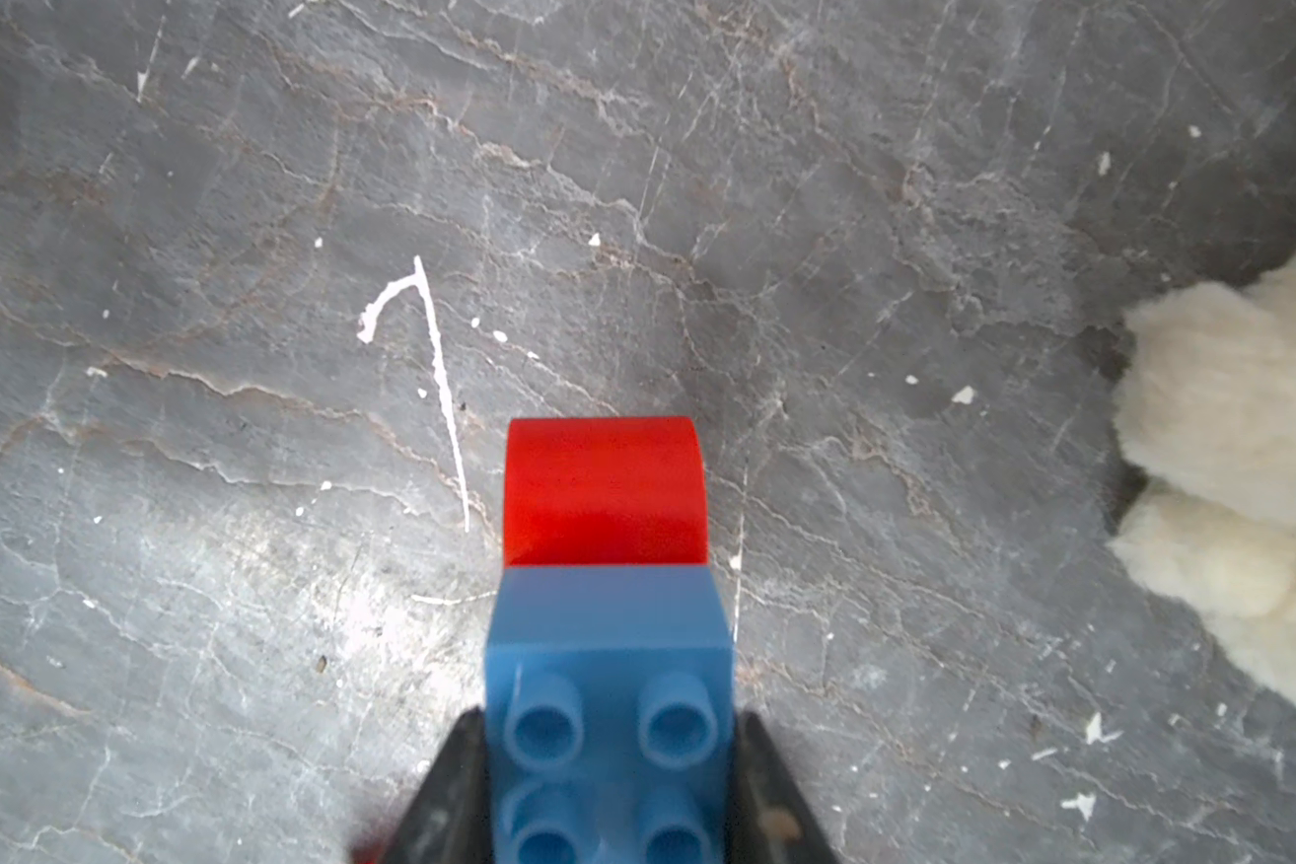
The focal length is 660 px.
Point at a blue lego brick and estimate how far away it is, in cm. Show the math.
Position in the image: (612, 645)
Edge pixels: (489, 762), (730, 760)
Size in the image = sqrt((730 - 489)**2 + (762 - 760)**2) = 241 px
Physical size ~ 2.9 cm
Depth = focal length * physical size / size in the image = 660 * 2.9 / 241 = 7.9 cm
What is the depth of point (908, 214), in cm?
17.6
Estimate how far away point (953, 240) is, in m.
0.18
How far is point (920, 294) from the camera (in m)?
0.18
